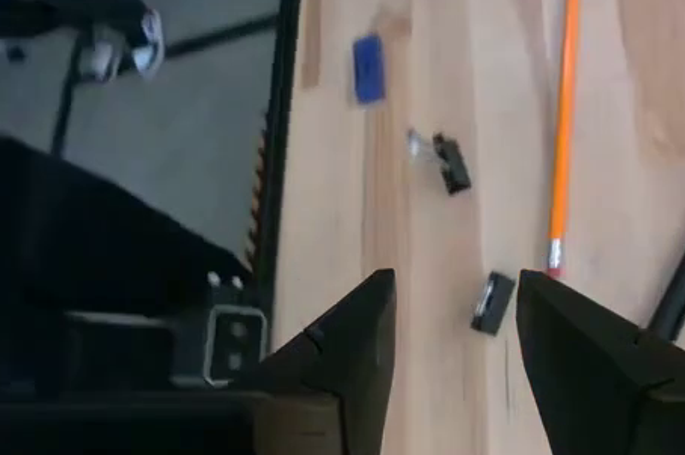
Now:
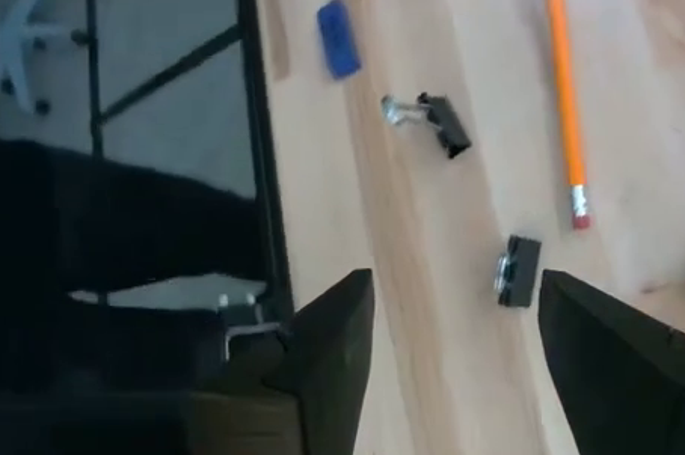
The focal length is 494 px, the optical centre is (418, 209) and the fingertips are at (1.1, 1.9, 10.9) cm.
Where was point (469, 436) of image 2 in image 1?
[419, 441]
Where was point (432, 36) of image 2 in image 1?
[454, 87]
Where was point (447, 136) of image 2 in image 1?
[453, 174]
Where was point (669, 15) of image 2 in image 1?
[654, 118]
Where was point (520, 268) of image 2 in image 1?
[495, 300]
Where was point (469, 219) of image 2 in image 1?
[457, 250]
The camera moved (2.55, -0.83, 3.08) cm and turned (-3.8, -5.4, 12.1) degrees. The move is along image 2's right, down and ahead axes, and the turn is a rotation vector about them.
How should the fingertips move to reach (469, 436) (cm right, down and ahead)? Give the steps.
Same point in image 1: (419, 441)
Lens distortion: small
With the camera's turn undone = (419, 441) rotated by (3.8, 5.4, -12.1) degrees = (509, 394)
Shift in y = 394 - 436 = -42 px
Pixels from centre = 394 - 209 = 185 px
Depth = (focal length · move down - pixels from centre · move ahead) / shift = (494 · (-0.83) - 185 · 3.08) / (-42) = (-410.02 - 569.8) / (-42) = -979.82 / (-42) = 23.3 cm
Right of the camera = (x - centre x) · depth / focal length = (469 - 418) · 23.3 / 494 = 2.4 cm
Down from the camera = (y - centre y) · depth / focal length = (436 - 209) · 23.3 / 494 = 10.7 cm
From the fingertips = (right, down, depth) - fingertips = (2.4, 10.7, 23.3) - (1.1, 1.9, 10.9) = (1.3, 8.8, 12.4) cm
Is that point where the fingertips would close? no
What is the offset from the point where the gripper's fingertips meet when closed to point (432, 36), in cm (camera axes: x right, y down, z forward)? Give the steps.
Same point in image 1: (454, 87)
Lens distortion: small
With the camera's turn undone = (454, 87) rotated by (3.8, 5.4, -12.1) degrees = (471, 41)
Shift in x = 471 - 432 = 39 px
Pixels from centre = 471 - 418 = 53 px
Depth = (focal length · move right - pixels from centre · move ahead) / shift = (494 · 2.55 - 53 · 3.08) / 39 = (1259.7 - 163.24) / 39 = 1096.46 / 39 = 28.1 cm
Right of the camera = (x - centre x) · depth / focal length = (432 - 418) · 28.1 / 494 = 0.8 cm
Down from the camera = (y - centre y) · depth / focal length = (36 - 209) · 28.1 / 494 = -9.8 cm
From the fingertips = (right, down, depth) - fingertips = (0.8, -9.8, 28.1) - (1.1, 1.9, 10.9) = (-0.3, -11.7, 17.2) cm
Is that point where the fingertips would close? no
